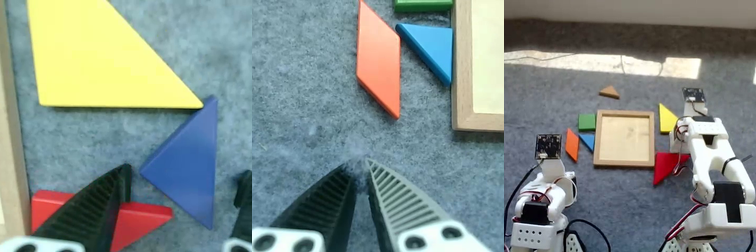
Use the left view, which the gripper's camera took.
1. What's the distance from my viewpoint to the spot at (198, 241)?
around 12.7 cm
2. Where along the depth axis is the empty square wooden tray at (2, 115), counting from the camera?
around 10.7 cm
3. Depth of the spot at (226, 47) from the viewer?
around 9.7 cm
4. How far off is the spot at (80, 26) from the empty square wooden tray at (2, 115)?
around 5.1 cm
